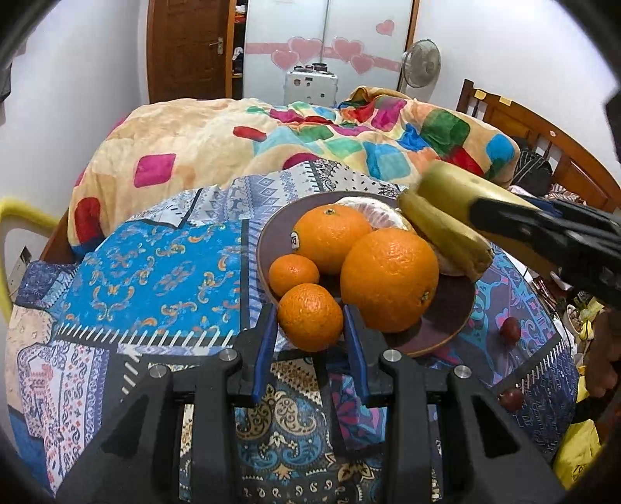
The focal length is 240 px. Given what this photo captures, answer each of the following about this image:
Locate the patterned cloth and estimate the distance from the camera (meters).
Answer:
[155,271], 0.181 meters

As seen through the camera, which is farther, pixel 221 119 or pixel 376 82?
pixel 376 82

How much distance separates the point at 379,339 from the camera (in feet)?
0.287

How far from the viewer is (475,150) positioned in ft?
1.564

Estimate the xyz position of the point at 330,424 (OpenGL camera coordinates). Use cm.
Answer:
(1.1, -10.3, -11.3)

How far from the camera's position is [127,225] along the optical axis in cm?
27.7

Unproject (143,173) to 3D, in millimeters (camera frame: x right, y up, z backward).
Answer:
(-334, 152, -370)

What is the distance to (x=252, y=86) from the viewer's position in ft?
4.941

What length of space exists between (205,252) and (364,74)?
210.7cm

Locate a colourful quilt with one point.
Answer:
(311, 144)

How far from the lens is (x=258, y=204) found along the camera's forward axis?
368 mm

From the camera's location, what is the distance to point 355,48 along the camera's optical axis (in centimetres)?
140.8

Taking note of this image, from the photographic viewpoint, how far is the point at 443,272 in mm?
185

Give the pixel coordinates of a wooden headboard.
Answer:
[543,136]

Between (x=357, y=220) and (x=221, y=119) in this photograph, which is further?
(x=221, y=119)

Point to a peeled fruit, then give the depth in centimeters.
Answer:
(373, 211), 20.5 centimeters

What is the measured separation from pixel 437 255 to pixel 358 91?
1007 millimetres

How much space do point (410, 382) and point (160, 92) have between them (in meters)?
2.783

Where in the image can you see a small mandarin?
(311,316)

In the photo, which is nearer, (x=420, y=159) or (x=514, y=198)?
(x=514, y=198)

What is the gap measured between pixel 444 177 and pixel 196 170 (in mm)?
406

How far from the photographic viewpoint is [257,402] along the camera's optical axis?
0.064 meters

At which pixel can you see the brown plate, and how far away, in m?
(446, 322), 0.151 m
